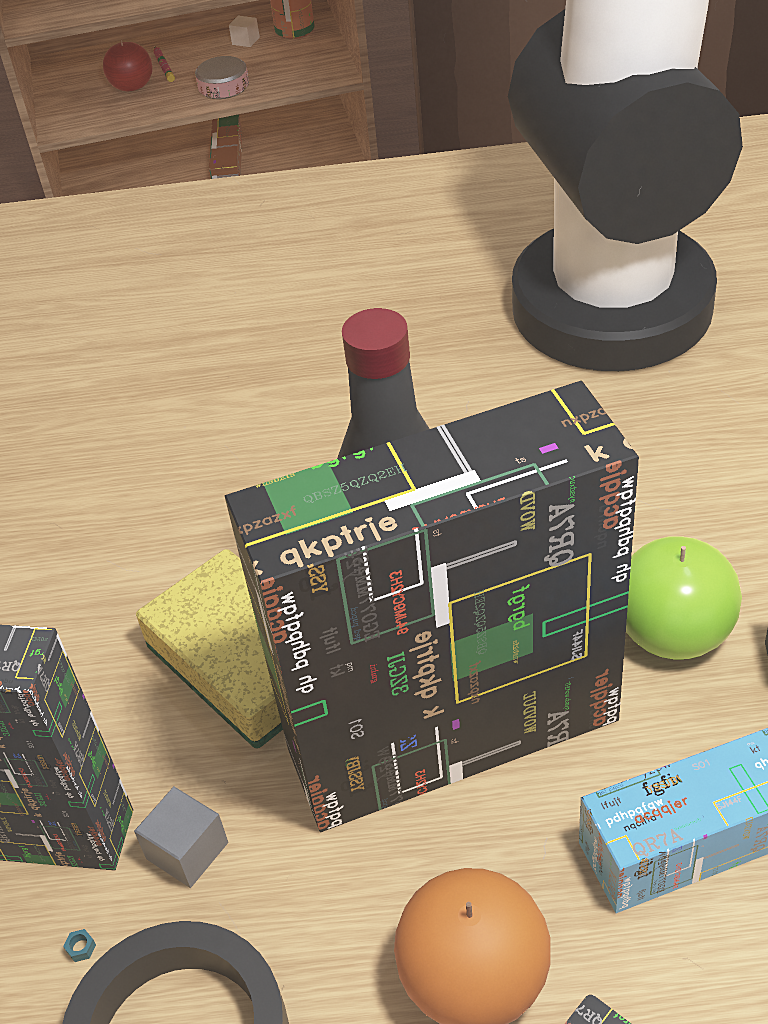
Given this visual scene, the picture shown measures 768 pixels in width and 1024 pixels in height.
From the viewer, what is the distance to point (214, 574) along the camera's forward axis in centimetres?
77.5

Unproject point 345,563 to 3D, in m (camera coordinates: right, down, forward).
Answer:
(-0.016, 0.021, 0.553)

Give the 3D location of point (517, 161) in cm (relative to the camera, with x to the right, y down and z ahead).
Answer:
(11.1, -29.1, 110.2)

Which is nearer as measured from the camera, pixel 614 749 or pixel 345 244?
pixel 614 749

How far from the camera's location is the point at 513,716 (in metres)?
0.68

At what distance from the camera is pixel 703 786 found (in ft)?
2.09

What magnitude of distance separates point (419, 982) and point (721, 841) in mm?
161

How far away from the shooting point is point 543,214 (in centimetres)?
104.8

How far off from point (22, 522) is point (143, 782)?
0.23m

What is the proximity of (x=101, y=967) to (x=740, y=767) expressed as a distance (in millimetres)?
319

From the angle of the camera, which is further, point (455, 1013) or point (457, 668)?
point (457, 668)

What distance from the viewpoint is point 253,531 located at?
1.845 ft

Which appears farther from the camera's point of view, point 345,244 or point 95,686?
point 345,244

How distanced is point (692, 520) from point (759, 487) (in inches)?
2.02

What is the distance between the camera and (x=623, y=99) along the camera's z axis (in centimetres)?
77.6

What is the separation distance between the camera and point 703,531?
808 mm

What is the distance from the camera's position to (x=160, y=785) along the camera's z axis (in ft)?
2.36
